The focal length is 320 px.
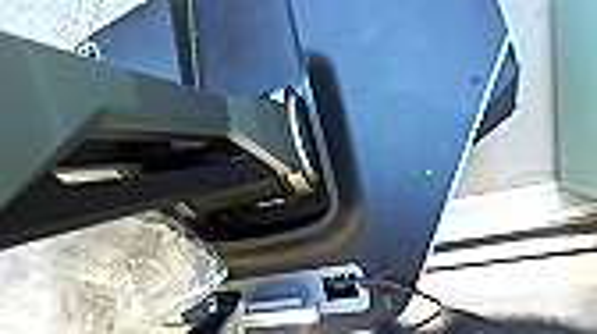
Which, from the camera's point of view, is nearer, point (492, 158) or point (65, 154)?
point (65, 154)

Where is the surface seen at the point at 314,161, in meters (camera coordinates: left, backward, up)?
(-0.020, -0.375, 0.006)

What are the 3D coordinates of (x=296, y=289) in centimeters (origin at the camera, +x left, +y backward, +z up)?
(0.1, -41.1, -15.7)

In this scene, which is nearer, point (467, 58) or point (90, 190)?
point (90, 190)

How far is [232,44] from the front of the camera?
49.1 centimetres

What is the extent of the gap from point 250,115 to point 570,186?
553 mm

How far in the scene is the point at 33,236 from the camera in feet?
0.453

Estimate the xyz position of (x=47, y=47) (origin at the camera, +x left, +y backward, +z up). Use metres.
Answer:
(0.115, -0.148, 0.055)

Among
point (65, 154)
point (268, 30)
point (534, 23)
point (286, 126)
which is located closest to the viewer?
point (65, 154)

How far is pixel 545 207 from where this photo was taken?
1.849 ft

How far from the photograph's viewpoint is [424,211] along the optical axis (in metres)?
0.355

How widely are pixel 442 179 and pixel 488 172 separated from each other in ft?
1.020

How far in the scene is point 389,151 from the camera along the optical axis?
0.392m

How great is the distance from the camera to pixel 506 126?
1.917 feet

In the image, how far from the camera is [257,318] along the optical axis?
400 mm

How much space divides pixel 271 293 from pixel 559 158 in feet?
1.739

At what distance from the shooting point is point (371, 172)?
0.390 m

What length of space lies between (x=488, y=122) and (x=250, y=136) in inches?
10.49

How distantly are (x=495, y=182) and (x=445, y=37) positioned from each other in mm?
339

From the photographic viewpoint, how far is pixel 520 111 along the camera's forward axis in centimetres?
57.6

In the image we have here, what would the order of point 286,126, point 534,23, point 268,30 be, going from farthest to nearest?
1. point 534,23
2. point 268,30
3. point 286,126

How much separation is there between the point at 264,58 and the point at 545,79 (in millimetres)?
496
